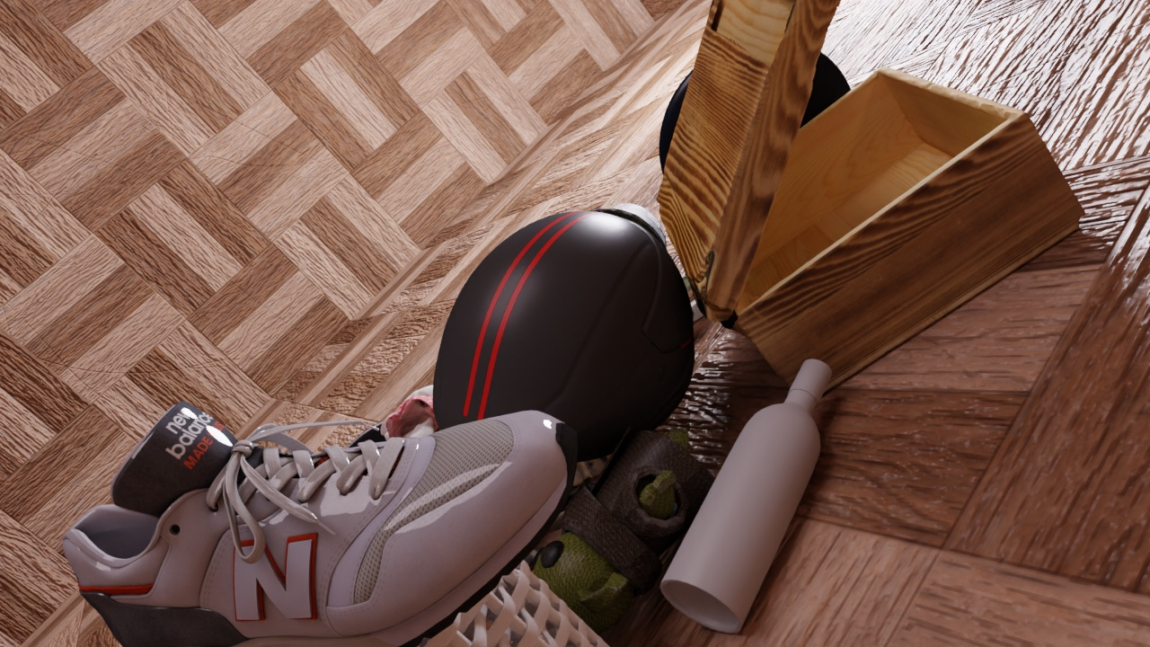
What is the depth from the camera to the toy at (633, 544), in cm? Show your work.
Edges: (687, 436), (546, 583)
Actual size parallel to the image plane ≈ 13.9 cm
Apparent size = sqrt((687 - 546)^2 + (583 - 436)^2) = 204 px
Focal length ≈ 820 px
Distance = focal length * actual size / apparent size = 820 * 13.9 / 204 = 55.9 cm
